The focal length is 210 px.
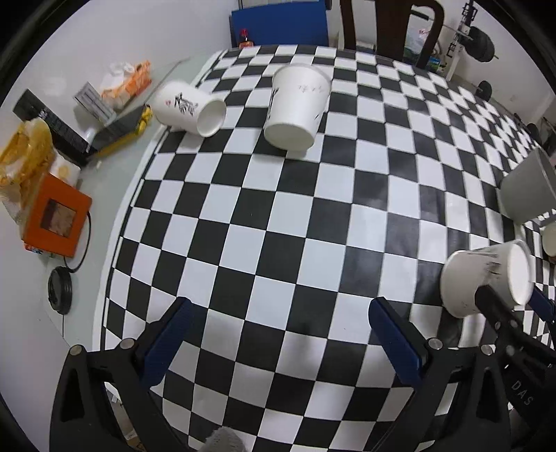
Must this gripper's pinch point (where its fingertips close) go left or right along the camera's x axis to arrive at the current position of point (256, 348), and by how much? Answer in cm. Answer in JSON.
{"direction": "left", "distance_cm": 2.0}

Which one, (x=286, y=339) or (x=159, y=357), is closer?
(x=159, y=357)

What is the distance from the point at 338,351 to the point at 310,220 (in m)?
0.12

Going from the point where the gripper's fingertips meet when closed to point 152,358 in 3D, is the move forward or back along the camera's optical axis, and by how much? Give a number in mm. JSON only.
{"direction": "back", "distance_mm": 68}

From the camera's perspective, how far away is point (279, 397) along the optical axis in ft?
0.51

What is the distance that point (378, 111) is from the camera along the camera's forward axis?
227mm

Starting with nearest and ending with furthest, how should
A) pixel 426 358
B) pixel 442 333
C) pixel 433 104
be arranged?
pixel 426 358 < pixel 442 333 < pixel 433 104

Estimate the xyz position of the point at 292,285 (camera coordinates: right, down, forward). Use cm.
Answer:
(1.1, 4.4, 18.5)

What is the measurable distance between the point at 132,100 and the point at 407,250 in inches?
23.03

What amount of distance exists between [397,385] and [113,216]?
404mm

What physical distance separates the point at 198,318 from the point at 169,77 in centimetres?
48.5

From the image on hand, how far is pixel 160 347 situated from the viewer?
0.07 metres

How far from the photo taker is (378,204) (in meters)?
0.19

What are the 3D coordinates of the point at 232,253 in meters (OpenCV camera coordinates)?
(-0.045, 0.017, 0.200)

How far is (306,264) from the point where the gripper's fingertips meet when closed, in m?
0.06

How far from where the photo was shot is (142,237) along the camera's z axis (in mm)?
220

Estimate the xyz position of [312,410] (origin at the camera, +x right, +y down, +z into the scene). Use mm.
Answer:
(30, 163, 148)

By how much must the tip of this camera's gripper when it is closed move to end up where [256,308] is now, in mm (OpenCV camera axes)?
(-20, 30, 53)

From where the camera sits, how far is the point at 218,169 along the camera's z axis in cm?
22.9

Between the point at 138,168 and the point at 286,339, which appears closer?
the point at 286,339

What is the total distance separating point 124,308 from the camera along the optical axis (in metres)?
0.20

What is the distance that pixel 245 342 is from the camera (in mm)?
175

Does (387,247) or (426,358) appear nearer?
(426,358)

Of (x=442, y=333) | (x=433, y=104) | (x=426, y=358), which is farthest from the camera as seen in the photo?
(x=433, y=104)

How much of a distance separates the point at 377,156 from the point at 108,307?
0.38 metres

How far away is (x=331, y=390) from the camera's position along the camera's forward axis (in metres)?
0.15

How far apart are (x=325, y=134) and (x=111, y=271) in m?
0.32
